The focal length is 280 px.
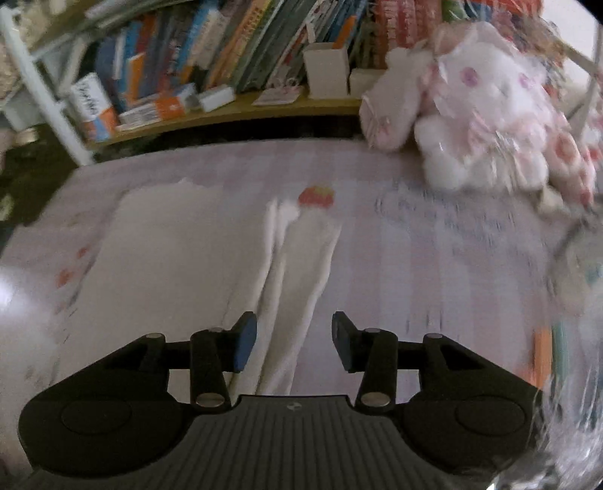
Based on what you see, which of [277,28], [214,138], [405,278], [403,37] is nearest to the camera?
[405,278]

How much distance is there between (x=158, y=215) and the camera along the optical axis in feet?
1.039

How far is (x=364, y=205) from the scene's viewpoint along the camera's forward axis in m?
0.264

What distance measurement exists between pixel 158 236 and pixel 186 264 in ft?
0.208

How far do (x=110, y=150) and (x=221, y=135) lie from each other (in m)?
0.309

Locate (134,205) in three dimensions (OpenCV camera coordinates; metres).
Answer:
(-0.217, -0.063, 0.342)

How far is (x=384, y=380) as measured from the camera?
63 mm

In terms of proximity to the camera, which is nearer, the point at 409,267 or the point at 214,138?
the point at 409,267

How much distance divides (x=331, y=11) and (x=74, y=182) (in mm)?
577

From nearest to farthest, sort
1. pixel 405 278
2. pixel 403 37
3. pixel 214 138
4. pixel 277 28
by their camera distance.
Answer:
pixel 405 278 → pixel 403 37 → pixel 277 28 → pixel 214 138

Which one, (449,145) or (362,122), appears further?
(362,122)

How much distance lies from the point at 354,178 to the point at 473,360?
24.8 cm

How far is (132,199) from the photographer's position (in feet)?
1.154

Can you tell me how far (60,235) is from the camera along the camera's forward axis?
1.190 ft

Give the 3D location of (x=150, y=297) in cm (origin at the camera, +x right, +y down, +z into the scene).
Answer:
(-14.0, 4.5, 25.2)

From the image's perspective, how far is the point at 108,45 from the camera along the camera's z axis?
1.080 feet

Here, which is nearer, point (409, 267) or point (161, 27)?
point (409, 267)

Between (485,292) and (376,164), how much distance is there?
17.8 cm

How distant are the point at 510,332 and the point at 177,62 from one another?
1.799ft

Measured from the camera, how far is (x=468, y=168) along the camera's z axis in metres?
0.213

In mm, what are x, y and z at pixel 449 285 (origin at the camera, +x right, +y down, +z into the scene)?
(127, 27, 201)

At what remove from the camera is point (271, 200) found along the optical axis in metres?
0.288

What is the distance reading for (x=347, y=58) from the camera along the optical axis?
0.285 m
